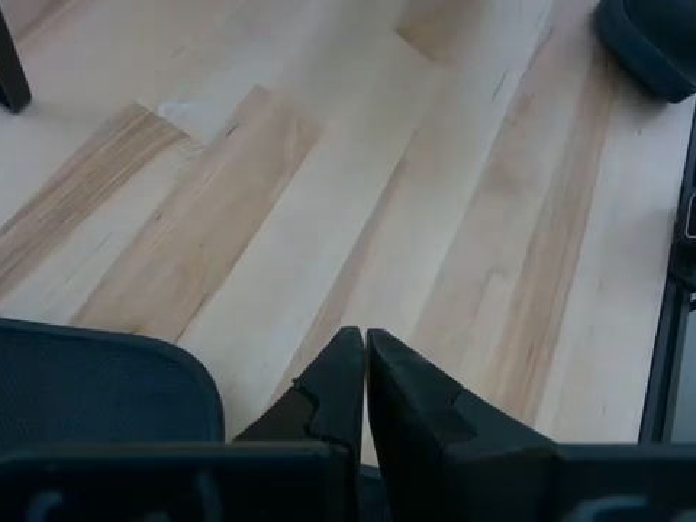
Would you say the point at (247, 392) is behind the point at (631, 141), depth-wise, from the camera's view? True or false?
False

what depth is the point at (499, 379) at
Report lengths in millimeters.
Roughly 246mm from the viewpoint.

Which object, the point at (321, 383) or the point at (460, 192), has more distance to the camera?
The point at (460, 192) is further away.

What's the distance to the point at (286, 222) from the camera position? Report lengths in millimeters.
230mm from the camera.

